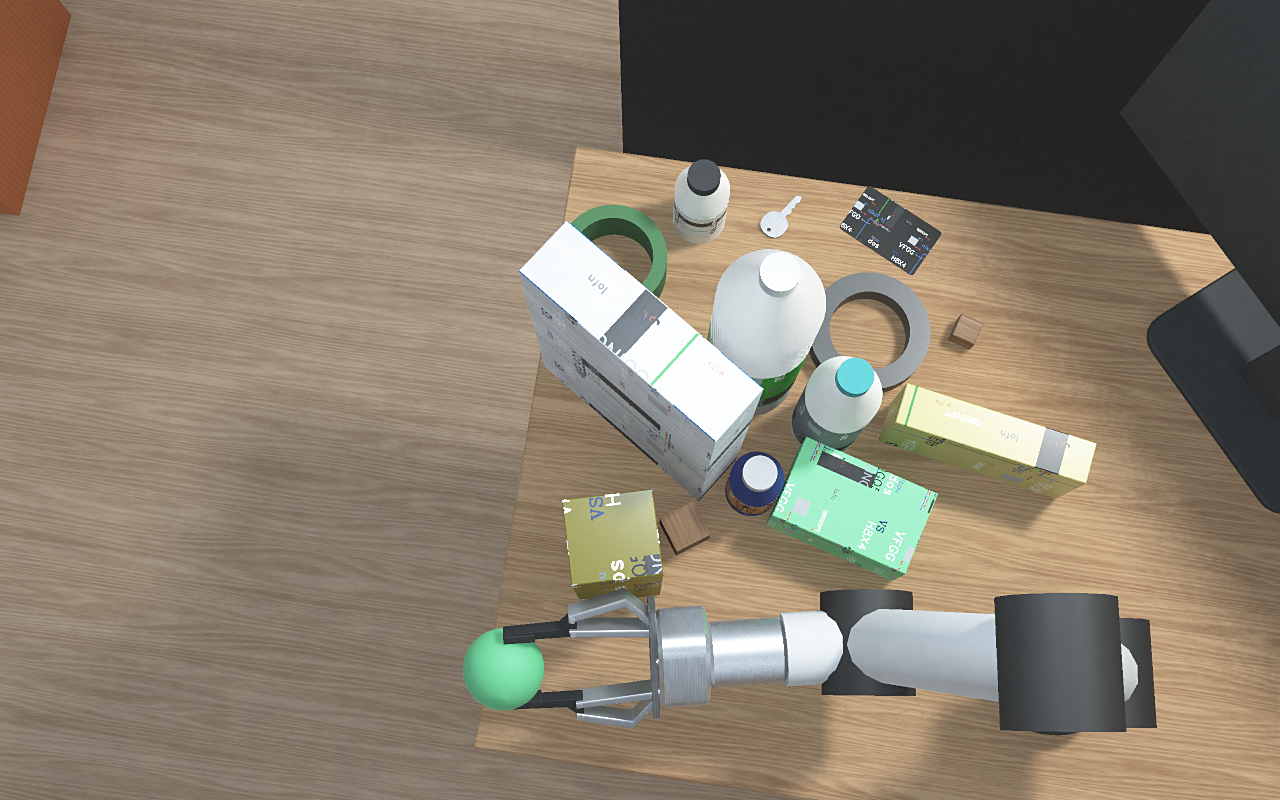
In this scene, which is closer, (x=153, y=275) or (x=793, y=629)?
(x=793, y=629)

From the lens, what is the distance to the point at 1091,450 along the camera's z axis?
1218mm

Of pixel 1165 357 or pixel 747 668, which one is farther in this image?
pixel 1165 357

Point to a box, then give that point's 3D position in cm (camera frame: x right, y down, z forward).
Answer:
(852, 509), at (18.8, 9.7, 123.0)

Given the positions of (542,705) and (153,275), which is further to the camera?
(153,275)

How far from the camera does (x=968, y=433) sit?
1221mm

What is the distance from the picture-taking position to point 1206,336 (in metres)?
1.323

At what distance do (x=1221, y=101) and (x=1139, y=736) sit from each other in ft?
1.842

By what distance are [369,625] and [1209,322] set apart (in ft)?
4.410

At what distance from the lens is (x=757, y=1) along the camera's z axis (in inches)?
66.46

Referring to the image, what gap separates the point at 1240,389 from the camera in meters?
1.312

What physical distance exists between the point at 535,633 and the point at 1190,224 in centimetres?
147.7

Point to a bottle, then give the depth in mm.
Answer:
[768, 319], 1058 mm

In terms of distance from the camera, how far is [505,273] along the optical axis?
2.283 meters

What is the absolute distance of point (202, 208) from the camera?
230.8 centimetres

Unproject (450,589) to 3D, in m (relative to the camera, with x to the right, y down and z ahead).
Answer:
(-0.296, 0.296, 2.172)

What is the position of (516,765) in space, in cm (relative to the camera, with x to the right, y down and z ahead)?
(-18.8, 55.7, 211.5)

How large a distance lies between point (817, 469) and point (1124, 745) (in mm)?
374

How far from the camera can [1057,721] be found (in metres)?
0.844
